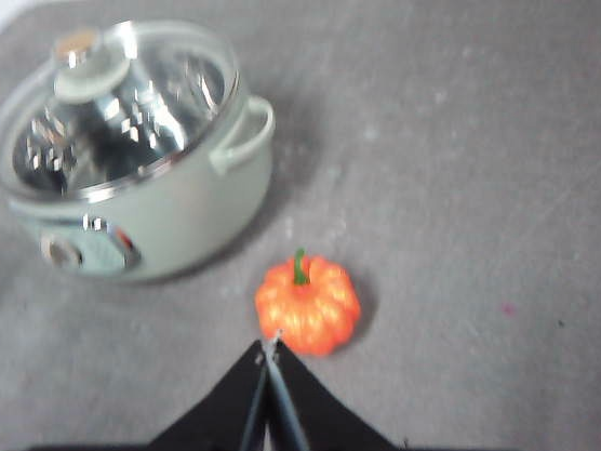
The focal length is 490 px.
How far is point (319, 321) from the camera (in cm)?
36.1
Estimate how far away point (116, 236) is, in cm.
39.0
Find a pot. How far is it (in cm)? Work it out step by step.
Pixel: (146, 233)
Edges: (25, 228), (240, 71)
Span in pixels = √((240 − 25)² + (228 − 71)²) = 266 px
Actual span ≈ 22.4 cm
Depth = focal length × actual span / span in pixels = 490 × 22.4 / 266 = 41.3 cm
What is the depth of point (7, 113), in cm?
46.9
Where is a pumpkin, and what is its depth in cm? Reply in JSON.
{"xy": [308, 303], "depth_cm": 36.7}
